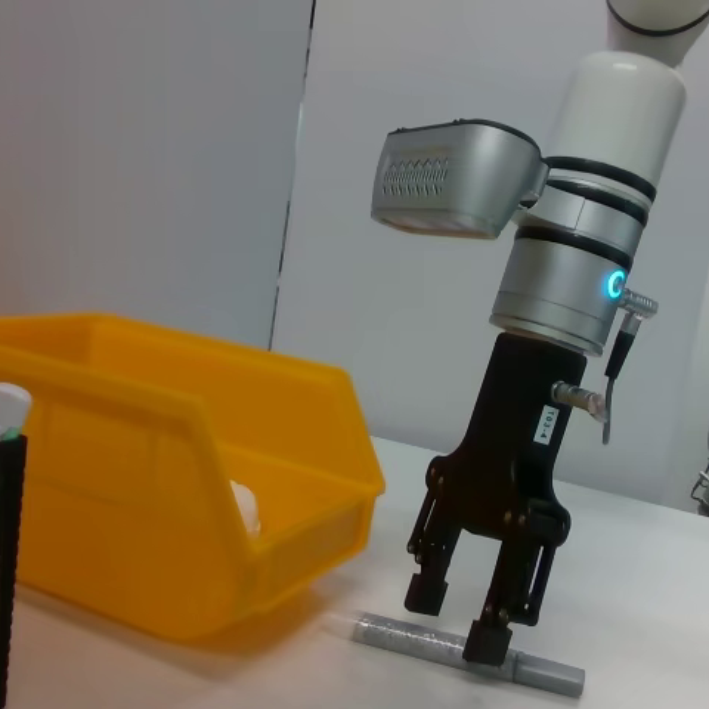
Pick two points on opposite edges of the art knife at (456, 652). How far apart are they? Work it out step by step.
True size ≈ 13.2 cm
Endpoints: (327, 619), (584, 685)
Apparent size = √((584 − 327)² + (685 − 619)²) = 265 px
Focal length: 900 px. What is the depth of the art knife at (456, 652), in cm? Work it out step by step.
Depth = focal length × true size ÷ apparent size = 900 × 13.2 ÷ 265 = 44.8 cm
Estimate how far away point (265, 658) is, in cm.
41.9
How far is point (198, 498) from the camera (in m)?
0.392
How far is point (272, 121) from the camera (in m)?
0.833
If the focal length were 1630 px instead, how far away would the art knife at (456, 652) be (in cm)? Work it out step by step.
Depth = focal length × true size ÷ apparent size = 1630 × 13.2 ÷ 265 = 81.2 cm
